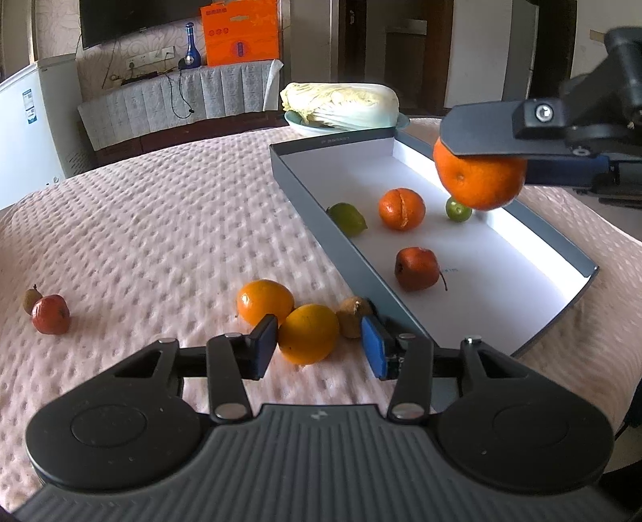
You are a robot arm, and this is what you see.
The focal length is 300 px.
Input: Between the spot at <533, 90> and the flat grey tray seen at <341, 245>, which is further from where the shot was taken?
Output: I'd go with the spot at <533, 90>.
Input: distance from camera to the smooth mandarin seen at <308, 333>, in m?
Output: 0.153 meters or so.
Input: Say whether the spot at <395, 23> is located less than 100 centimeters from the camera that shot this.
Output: no
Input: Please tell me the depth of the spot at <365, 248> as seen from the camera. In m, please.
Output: 0.242 meters.
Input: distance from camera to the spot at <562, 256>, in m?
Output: Close to 0.194 meters.
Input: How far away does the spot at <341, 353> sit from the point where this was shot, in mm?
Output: The depth is 173 millimeters.
